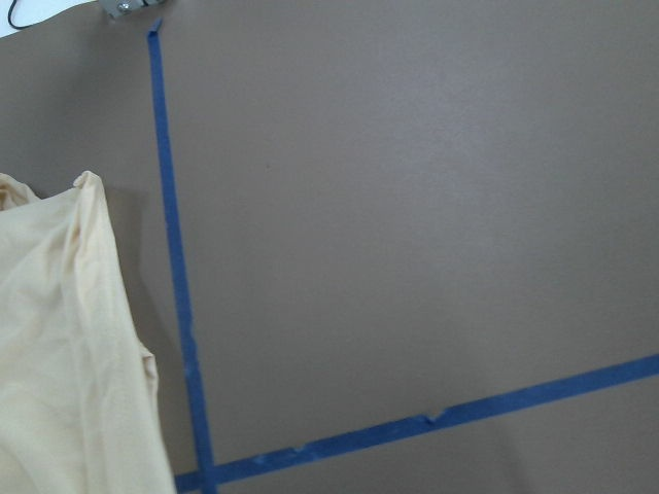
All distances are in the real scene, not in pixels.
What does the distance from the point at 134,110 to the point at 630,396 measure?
0.384 meters

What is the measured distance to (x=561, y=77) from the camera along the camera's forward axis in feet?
1.060

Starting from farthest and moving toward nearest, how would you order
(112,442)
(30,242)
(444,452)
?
(30,242) > (112,442) > (444,452)

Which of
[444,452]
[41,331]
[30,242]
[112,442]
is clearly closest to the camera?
[444,452]

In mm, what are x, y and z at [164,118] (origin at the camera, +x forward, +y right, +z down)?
(368, -129, -98)

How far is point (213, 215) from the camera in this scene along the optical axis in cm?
32.9

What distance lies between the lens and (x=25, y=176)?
37.1 cm

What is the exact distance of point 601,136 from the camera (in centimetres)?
30.2

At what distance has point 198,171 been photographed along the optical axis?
34.4cm

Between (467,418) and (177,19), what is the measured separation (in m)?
0.381

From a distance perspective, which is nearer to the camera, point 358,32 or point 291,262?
point 291,262

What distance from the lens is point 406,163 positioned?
1.046 feet

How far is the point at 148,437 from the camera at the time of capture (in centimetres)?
27.0

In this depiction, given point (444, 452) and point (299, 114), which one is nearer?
point (444, 452)

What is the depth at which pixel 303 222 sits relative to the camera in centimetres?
31.5

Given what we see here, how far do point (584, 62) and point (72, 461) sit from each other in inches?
16.41

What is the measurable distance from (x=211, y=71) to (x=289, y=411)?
265 millimetres

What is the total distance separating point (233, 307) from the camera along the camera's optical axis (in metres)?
0.302

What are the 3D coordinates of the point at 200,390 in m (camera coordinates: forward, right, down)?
(0.286, -0.078, 0.087)

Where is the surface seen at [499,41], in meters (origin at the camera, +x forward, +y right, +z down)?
(0.342, 0.122, -0.147)

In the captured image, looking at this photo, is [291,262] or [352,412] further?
[291,262]

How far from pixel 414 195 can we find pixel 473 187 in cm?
3.7

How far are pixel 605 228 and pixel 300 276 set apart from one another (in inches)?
7.29
